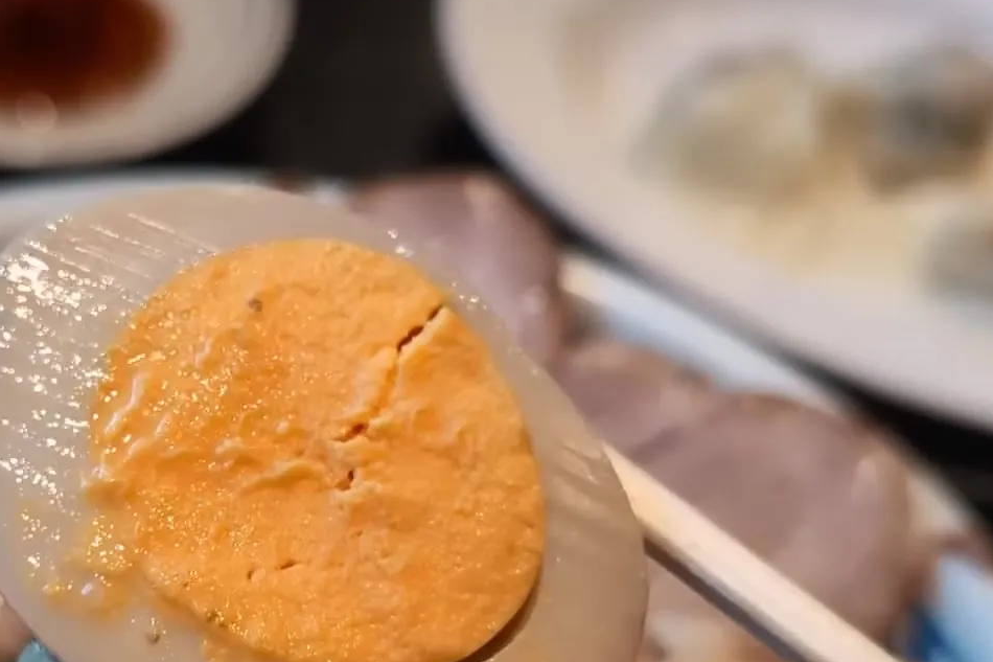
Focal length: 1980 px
Question: Looking at the egg yolk, how wide is it in inches?
Answer: 1.2 in

Question: how far is it the egg white at column 156, row 645 to the egg yolk at column 320, row 461
Use inches.
Answer: 0.8 in

Question: In this picture, how far from the camera is the egg white in inches?
Answer: 5.7 in

